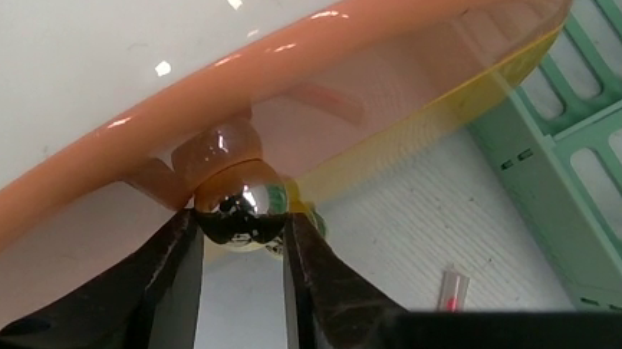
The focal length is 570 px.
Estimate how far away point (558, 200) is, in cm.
25.4
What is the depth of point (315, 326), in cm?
7.7
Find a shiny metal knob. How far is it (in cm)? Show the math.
Position in the image: (240, 204)
Opposite edges: (225, 170), (263, 245)
Span in the image = √((263 - 225)² + (245 - 170)²) = 84 px
Real span ≈ 2.3 cm
Distance from the camera = focal length × real span / span in the image = 570 × 2.3 / 84 = 15.6 cm
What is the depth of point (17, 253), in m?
0.15
